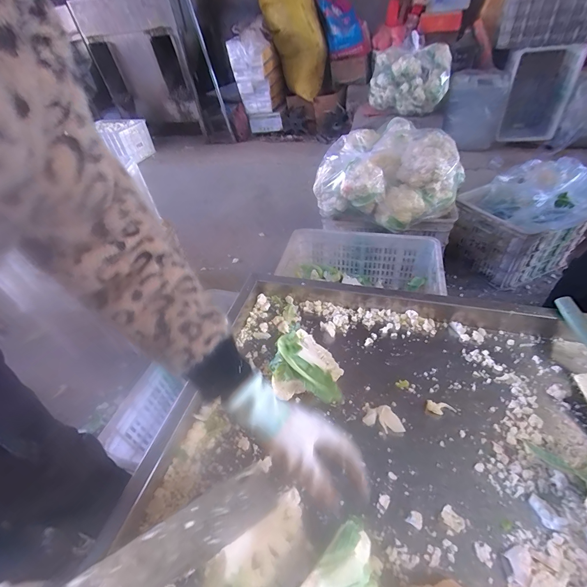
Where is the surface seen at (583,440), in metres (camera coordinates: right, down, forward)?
(0.423, 0.215, 0.458)

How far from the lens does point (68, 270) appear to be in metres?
0.28

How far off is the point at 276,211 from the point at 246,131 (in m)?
0.91

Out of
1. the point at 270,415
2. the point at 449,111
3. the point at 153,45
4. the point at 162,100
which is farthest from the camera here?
the point at 162,100

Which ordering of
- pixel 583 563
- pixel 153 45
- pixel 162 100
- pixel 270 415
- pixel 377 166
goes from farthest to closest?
1. pixel 162 100
2. pixel 153 45
3. pixel 377 166
4. pixel 583 563
5. pixel 270 415

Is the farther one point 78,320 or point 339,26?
point 339,26

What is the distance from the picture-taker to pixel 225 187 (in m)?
2.14

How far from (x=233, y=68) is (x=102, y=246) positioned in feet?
7.03

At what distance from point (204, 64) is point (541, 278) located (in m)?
2.26

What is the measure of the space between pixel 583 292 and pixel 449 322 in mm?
405

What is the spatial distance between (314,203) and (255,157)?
0.81 meters

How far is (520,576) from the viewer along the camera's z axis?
357 millimetres

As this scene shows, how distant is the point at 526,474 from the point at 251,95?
7.614 ft

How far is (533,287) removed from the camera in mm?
1136

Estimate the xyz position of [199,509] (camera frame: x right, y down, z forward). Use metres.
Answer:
(-0.089, 0.205, 0.297)

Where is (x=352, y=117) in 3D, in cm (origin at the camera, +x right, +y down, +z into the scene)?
(36.7, -110.3, 196.7)

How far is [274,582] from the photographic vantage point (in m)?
0.34

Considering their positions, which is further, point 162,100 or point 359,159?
point 162,100

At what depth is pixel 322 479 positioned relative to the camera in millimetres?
311

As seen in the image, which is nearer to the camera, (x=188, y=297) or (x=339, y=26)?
(x=188, y=297)

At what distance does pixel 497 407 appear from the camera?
505mm

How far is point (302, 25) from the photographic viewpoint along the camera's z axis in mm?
1767

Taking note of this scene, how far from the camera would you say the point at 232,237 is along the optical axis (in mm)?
1632
